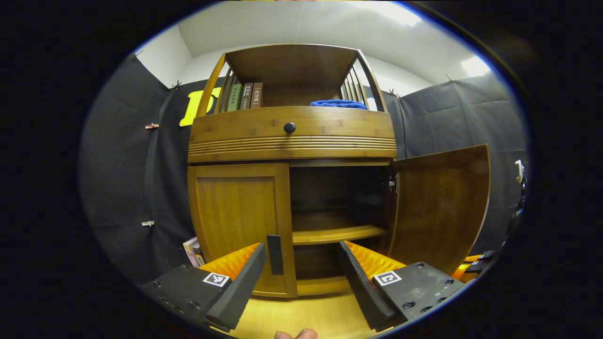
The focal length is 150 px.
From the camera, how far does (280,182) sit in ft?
1.151

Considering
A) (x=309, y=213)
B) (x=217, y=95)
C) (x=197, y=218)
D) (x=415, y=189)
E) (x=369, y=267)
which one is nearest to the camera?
(x=369, y=267)

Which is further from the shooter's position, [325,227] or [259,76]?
[259,76]

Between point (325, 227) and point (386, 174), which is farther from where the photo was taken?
point (325, 227)

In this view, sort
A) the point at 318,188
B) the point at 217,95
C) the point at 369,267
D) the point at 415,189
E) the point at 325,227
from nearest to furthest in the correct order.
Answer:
the point at 369,267, the point at 415,189, the point at 325,227, the point at 318,188, the point at 217,95

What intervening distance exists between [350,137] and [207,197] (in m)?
0.403

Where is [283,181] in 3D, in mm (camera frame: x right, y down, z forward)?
(-41, 25, 351)

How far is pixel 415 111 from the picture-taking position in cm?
85.3

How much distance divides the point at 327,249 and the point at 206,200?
0.670 meters

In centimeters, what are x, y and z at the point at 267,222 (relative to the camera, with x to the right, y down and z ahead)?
(-8.2, 14.4, 34.8)

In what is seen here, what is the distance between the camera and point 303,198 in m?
0.682

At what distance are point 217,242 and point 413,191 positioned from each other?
53.5 cm

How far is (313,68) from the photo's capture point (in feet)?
1.963

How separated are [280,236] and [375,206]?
1.061 ft

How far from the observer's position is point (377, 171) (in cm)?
43.5

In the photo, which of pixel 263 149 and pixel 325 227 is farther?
pixel 325 227

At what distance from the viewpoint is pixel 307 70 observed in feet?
2.030

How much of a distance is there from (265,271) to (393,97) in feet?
5.156

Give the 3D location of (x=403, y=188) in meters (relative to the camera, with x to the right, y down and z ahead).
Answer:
(0.261, 0.049, 0.318)

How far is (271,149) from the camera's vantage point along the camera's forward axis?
341 mm

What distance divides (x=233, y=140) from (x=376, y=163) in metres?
0.366

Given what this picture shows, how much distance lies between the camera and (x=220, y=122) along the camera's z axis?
0.343m

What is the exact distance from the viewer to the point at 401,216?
0.313m
